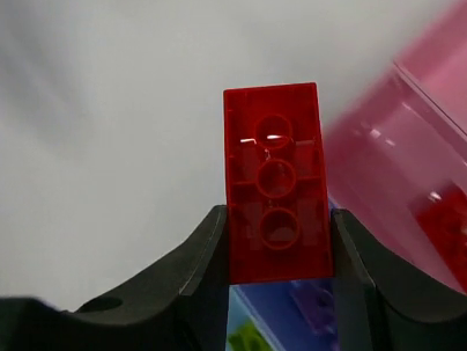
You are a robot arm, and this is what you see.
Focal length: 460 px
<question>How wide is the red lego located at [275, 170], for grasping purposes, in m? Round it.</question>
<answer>Somewhere near 0.03 m.</answer>
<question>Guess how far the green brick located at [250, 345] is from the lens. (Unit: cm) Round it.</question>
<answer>Estimated at 30 cm.</answer>
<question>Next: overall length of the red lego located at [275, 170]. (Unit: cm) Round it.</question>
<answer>I make the red lego located at [275, 170] about 6 cm.</answer>
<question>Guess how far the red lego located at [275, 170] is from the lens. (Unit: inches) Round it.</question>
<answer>It's about 6 in away.</answer>
